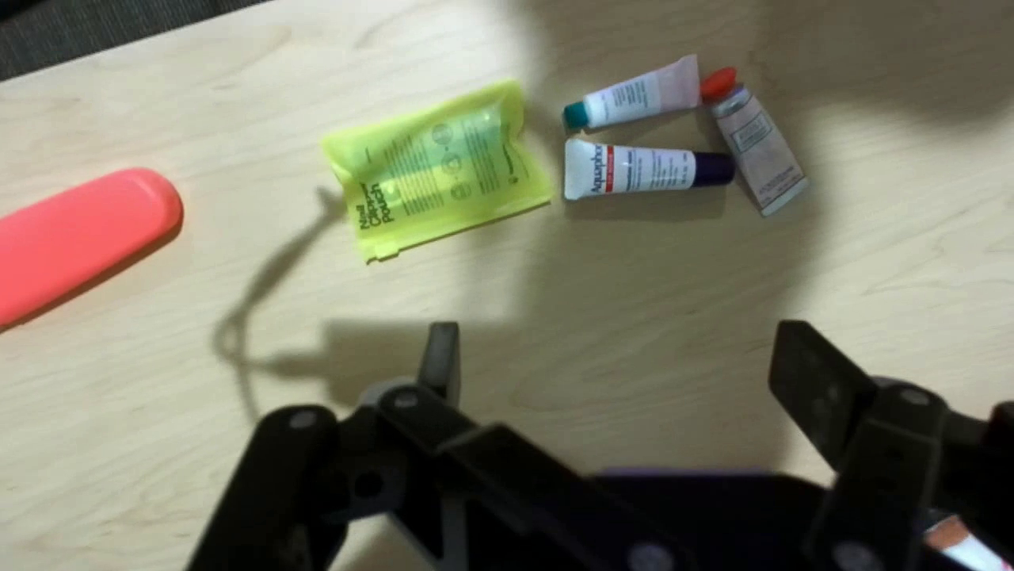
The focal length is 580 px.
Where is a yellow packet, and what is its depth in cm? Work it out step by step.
Position in the image: (438, 171)
Edges: (345, 200), (521, 145)
Size in pixels = sqrt((521 - 345)**2 + (200 - 145)**2) = 184 px
Real size ~ 8.8 cm
Distance = focal length * real size / size in pixels = 580 * 8.8 / 184 = 27.7 cm
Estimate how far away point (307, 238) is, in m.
0.291
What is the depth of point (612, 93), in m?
0.271
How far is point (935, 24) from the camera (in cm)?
28.9
